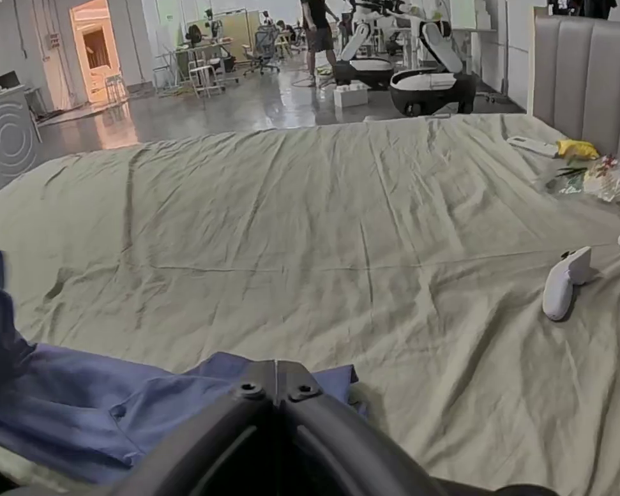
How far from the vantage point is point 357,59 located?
12.474 ft

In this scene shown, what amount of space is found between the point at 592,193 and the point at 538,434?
1.817 feet

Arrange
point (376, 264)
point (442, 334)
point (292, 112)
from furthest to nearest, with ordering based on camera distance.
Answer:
point (292, 112) → point (376, 264) → point (442, 334)

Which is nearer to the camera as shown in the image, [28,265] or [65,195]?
[28,265]

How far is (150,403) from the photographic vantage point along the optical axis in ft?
1.056

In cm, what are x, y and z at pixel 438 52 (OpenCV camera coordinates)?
(110.0, -157.6, 258.2)

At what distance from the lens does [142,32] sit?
5.664m

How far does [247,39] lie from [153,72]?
197.6 cm

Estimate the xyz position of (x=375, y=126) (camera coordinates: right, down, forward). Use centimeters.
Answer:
(21.1, -37.5, 108.1)

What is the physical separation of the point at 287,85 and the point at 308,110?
1.673m

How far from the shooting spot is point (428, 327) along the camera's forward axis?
0.413 metres

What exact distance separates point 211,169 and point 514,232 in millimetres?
723

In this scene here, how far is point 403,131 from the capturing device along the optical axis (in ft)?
3.384

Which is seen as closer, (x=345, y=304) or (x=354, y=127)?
(x=345, y=304)

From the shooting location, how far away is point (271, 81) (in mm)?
5292

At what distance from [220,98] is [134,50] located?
309.8cm

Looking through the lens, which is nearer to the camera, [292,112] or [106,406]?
[106,406]

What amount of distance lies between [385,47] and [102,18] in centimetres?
590.5

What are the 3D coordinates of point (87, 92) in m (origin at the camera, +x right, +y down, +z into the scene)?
(-4.542, -3.137, 6.009)

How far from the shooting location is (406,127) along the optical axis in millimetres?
1050

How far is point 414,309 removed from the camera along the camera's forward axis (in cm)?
43.7

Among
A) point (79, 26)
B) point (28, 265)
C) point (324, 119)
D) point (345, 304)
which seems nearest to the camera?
point (345, 304)

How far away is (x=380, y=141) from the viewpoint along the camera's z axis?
95.7 cm
